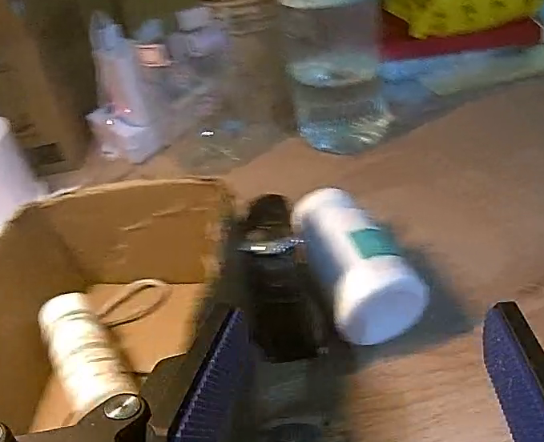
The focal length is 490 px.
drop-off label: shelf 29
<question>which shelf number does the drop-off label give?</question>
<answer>shelf 29</answer>
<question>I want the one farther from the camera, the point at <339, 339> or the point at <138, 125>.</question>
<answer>the point at <138, 125></answer>
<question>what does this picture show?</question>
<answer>a blurry view of a cluttered brown surface with a cardboard box, a black object and some containers, with dark gripper fingers at the bottom.</answer>
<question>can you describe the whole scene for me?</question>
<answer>an open cardboard box with a pale cylindrical item inside sits on the left of a brown surface, and a black object and a white bottle lie just to its right. a clear container of liquid and some clear and white items stand behind them, with something yellow and red in the top right corner. dark ridged gripper fingers reach in from the bottom and right edges.</answer>
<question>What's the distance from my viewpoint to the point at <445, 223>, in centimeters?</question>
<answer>26.5 cm</answer>
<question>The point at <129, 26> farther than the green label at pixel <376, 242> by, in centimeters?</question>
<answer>21.1 cm</answer>
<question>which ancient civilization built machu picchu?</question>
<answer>the inca</answer>
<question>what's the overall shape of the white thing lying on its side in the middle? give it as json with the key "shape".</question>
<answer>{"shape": "cylinder"}</answer>
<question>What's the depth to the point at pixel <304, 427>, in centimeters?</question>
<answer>19.1 cm</answer>
